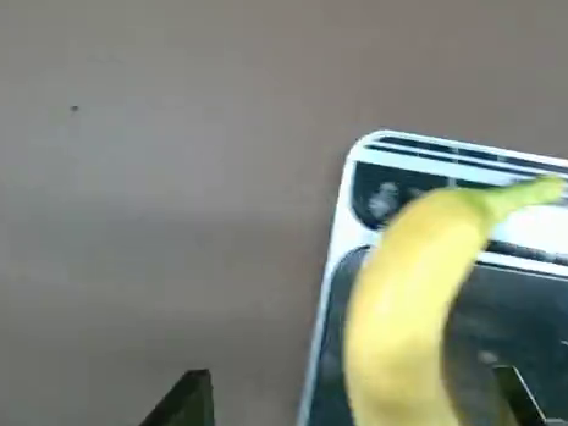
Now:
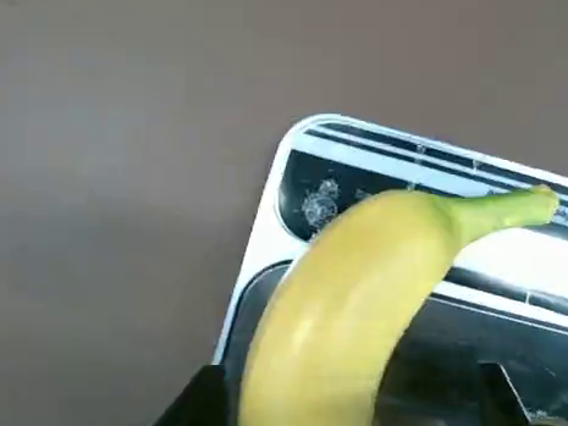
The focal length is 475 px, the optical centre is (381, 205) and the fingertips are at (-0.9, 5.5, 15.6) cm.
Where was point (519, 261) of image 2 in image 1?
[544, 230]
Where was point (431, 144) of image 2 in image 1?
[465, 146]
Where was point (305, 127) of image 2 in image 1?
[365, 143]
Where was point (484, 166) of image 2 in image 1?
[507, 159]
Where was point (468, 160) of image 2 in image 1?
[494, 156]
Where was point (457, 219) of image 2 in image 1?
[487, 207]
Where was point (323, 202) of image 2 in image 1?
[385, 199]
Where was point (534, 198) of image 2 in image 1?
[546, 184]
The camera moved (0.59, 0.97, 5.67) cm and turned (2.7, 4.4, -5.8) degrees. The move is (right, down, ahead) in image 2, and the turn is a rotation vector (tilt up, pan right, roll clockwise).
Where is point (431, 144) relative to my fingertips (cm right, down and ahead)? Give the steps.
Same point in image 1: (465, 146)
Lens distortion: small
Corrected for the turn = (465, 146) rotated by (-2.7, -4.4, 5.8) degrees = (432, 176)
Parallax in y = 176 - 144 = 32 px
Pixels from centre = 176 - 205 = -29 px
Depth = (focal length · move down - pixels from centre · move ahead) / parallax = (475 · 0.97 - (-29) · 5.67) / 32 = (460.75 - (-164.43)) / 32 = 625.18 / 32 = 19.5 cm
Right of the camera = (x - centre x) · depth / focal length = (431 - 381) · 19.5 / 475 = 2.1 cm
Down from the camera = (y - centre y) · depth / focal length = (144 - 205) · 19.5 / 475 = -2.5 cm
Offset = (right, down, depth) - fingertips = (2.1, -2.5, 19.5) - (-0.9, 5.5, 15.6) = (3.0, -8.0, 3.9) cm
Between the fingers? no
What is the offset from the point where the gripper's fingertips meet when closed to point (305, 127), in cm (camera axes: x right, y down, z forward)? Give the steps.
Same point in image 1: (365, 143)
Lens distortion: small
Corrected for the turn = (365, 143) rotated by (-2.7, -4.4, 5.8) degrees = (334, 162)
Parallax in y = 162 - 127 = 35 px
Pixels from centre = 162 - 205 = -43 px
Depth = (focal length · move down - pixels from centre · move ahead) / parallax = (475 · 0.97 - (-43) · 5.67) / 35 = (460.75 - (-243.81)) / 35 = 704.56 / 35 = 20.1 cm
Right of the camera = (x - centre x) · depth / focal length = (305 - 381) · 20.1 / 475 = -3.2 cm
Down from the camera = (y - centre y) · depth / focal length = (127 - 205) · 20.1 / 475 = -3.3 cm
Offset = (right, down, depth) - fingertips = (-3.2, -3.3, 20.1) - (-0.9, 5.5, 15.6) = (-2.3, -8.8, 4.5) cm
Between the fingers? no
